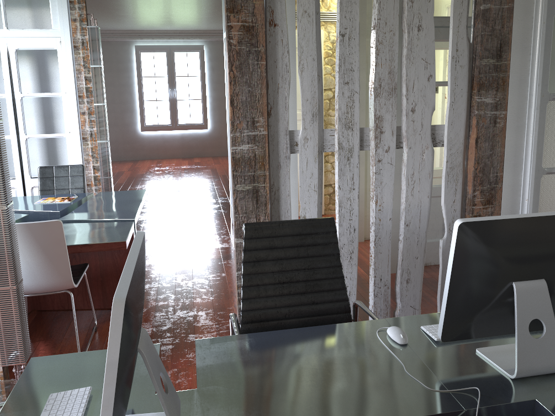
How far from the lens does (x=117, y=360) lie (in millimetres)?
955

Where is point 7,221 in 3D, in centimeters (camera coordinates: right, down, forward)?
(-126, 6, 230)

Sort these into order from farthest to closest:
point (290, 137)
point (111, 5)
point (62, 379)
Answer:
point (111, 5) → point (290, 137) → point (62, 379)

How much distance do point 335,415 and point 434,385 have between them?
33cm

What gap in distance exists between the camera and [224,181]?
8763 millimetres

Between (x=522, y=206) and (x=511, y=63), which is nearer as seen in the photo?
(x=511, y=63)

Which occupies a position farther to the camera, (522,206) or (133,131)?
(133,131)

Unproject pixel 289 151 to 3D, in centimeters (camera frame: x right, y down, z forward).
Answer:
(6, -28, 243)

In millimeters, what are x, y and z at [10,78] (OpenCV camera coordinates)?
(-2749, -1334, 4972)

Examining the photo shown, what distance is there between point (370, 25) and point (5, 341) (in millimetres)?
4030

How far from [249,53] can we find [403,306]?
1.60 m

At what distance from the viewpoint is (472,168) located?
260cm

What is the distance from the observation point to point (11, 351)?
2441 millimetres

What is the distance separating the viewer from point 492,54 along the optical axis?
246cm

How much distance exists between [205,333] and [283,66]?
6.21 feet

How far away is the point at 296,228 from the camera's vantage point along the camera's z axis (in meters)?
2.17

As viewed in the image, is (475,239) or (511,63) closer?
(475,239)

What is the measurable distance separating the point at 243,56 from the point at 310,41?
1.13 feet

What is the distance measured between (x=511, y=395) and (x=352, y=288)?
1290 millimetres

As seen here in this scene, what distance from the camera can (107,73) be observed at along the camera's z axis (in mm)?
11180

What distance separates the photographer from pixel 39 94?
16.6ft

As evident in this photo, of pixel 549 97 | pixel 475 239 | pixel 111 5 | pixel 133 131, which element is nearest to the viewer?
pixel 475 239

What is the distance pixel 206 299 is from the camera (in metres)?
3.86
